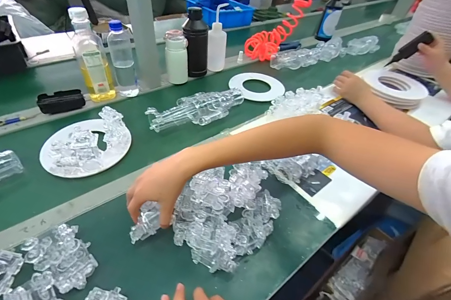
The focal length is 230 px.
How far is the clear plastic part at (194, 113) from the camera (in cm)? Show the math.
Edges: (149, 125), (244, 97)
Physical size ~ 27.8 cm
Size in the image = sqrt((244 - 149)**2 + (125 - 97)**2) = 99 px
Depth = focal length * physical size / size in the image = 230 * 27.8 / 99 = 64.6 cm
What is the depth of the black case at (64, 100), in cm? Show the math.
Edges: (37, 105), (84, 98)
Physical size ~ 13.4 cm
Size in the image = sqrt((84 - 37)**2 + (105 - 98)**2) = 48 px
Depth = focal length * physical size / size in the image = 230 * 13.4 / 48 = 64.2 cm
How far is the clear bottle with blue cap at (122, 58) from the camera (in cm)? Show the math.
Edges: (114, 20), (130, 97)
Physical size ~ 23.6 cm
Size in the image = sqrt((130 - 114)**2 + (97 - 20)**2) = 79 px
Depth = focal length * physical size / size in the image = 230 * 23.6 / 79 = 68.7 cm
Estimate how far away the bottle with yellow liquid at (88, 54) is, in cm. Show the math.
Edges: (76, 7), (105, 101)
Physical size ~ 27.4 cm
Size in the image = sqrt((105 - 76)**2 + (101 - 7)**2) = 98 px
Depth = focal length * physical size / size in the image = 230 * 27.4 / 98 = 64.3 cm
